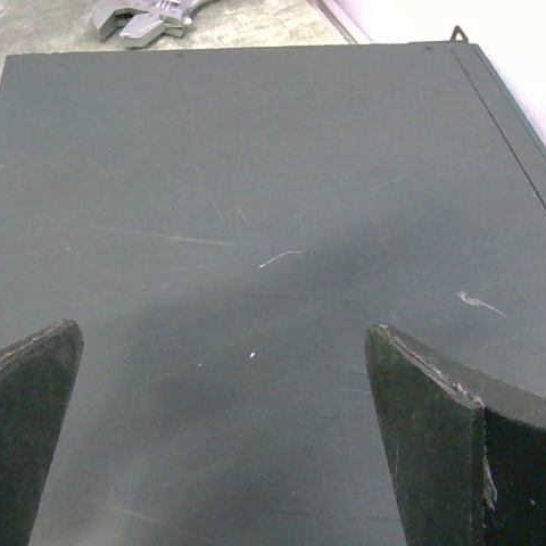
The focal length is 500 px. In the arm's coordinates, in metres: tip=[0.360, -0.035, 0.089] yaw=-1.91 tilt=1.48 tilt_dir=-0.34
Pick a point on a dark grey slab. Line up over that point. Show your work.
Dark grey slab: at (298, 251)
Where the gripper would land: (225, 382)
Gap right in the picture ≈ 0.031 m
Gap up in the picture ≈ 0.061 m
Picture right, in the arm's axes = (cos(yaw), sin(yaw)) = (cos(-1.91), sin(-1.91)) = (-0.333, -0.943)
Picture up, in the arm's axes = (-sin(yaw), cos(yaw)) = (0.943, -0.333)
Move = gap right × picture right + gap up × picture up = 0.031 × (-0.333, -0.943) + 0.061 × (0.943, -0.333) = (0.047, -0.050) m
Target = tip + move = (0.360, -0.035) + (0.047, -0.050) = (0.407, -0.085) m
Length of the move = √(0.047² + (-0.050)²) = 0.069 m
Already lined up (within 0.02 m)? 0.069 ≥ 0.02, so no
